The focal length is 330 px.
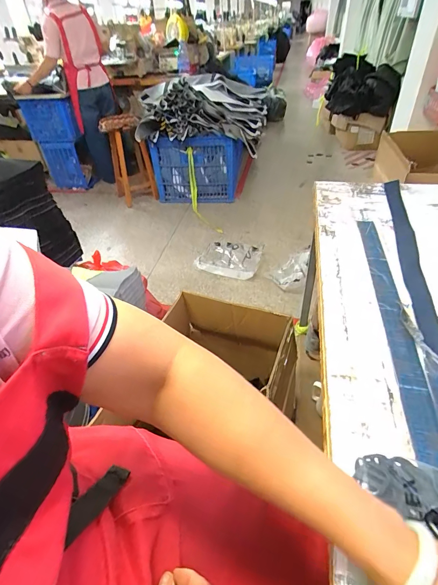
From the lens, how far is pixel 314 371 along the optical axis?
112.4 cm

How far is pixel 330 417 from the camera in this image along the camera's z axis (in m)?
0.401

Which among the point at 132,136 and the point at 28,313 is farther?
the point at 132,136

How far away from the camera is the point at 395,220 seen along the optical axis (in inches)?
29.78

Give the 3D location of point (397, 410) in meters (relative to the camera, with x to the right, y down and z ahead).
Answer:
(0.221, 0.145, 0.404)

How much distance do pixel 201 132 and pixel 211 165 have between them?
0.231m

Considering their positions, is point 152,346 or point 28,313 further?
point 152,346

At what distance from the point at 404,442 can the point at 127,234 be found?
2.068m

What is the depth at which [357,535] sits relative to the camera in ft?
0.766

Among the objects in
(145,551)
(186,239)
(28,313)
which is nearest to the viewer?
(28,313)

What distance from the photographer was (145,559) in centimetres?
31.5

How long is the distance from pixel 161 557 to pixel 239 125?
2.404 metres

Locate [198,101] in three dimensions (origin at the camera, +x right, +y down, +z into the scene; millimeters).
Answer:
(-119, -1100, 1881)

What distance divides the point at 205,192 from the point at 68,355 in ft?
7.531

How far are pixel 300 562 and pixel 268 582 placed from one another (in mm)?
43

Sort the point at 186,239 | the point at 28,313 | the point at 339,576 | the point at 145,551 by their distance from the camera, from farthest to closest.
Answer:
the point at 186,239
the point at 145,551
the point at 339,576
the point at 28,313

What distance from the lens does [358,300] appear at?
55.9cm

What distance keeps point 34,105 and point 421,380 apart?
9.410ft

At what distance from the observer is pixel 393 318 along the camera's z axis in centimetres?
51.9

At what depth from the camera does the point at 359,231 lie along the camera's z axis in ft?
2.400

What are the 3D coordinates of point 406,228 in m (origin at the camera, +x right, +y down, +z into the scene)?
(0.415, -0.141, 0.723)

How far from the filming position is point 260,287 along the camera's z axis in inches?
68.32

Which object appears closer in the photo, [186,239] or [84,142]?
[186,239]
